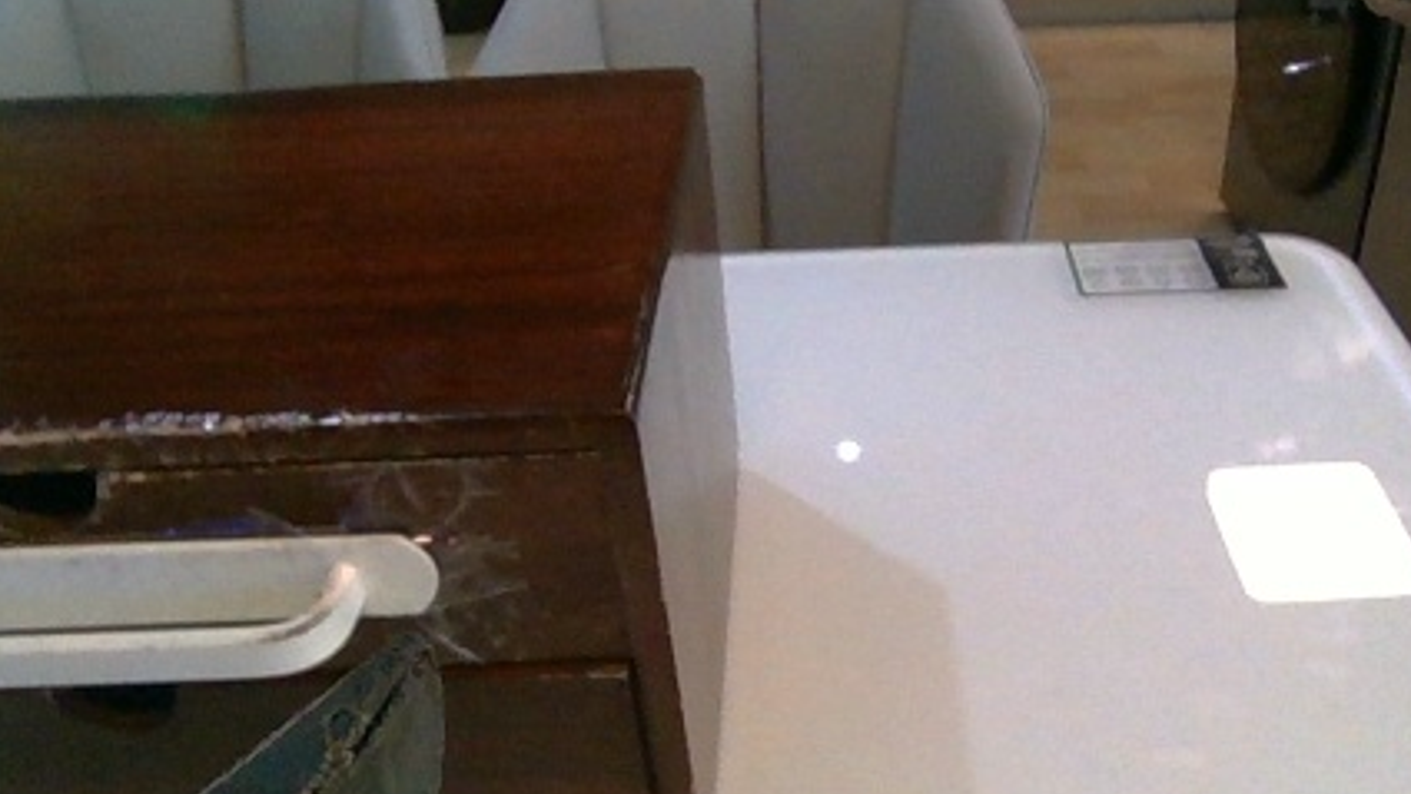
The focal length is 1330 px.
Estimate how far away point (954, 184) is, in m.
1.08
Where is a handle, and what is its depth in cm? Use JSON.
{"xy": [164, 609], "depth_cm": 37.4}
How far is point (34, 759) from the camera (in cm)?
41.7
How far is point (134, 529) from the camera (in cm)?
37.2
